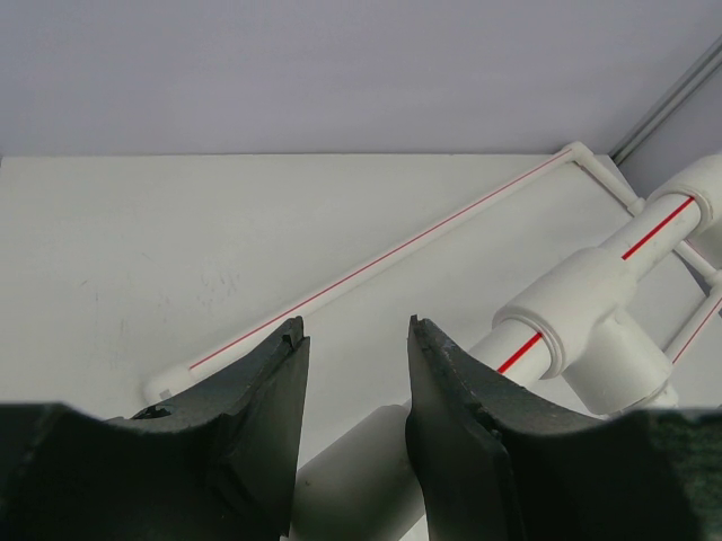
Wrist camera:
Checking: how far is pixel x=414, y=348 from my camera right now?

approx. 13.0cm

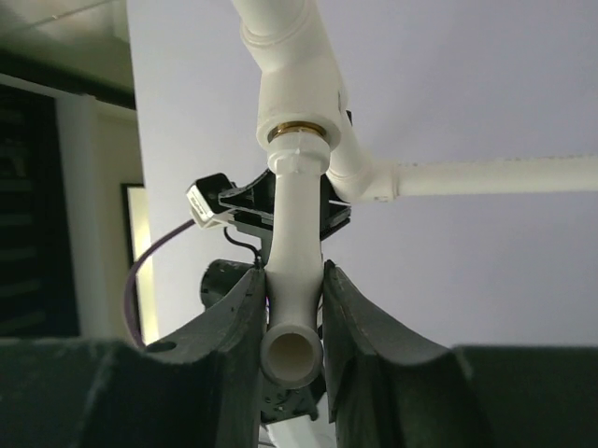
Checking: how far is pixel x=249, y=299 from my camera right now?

approx. 10.2cm

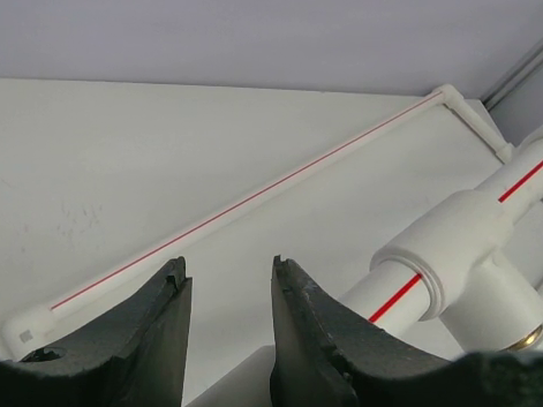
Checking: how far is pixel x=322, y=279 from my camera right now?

approx. 59.4cm

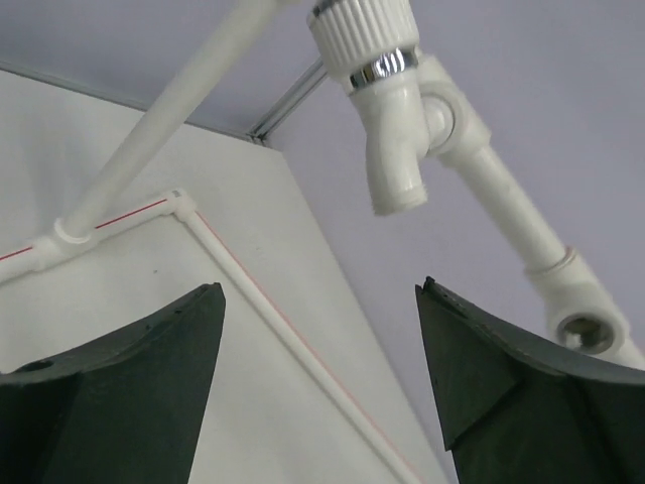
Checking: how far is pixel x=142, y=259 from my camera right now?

approx. 48.5cm

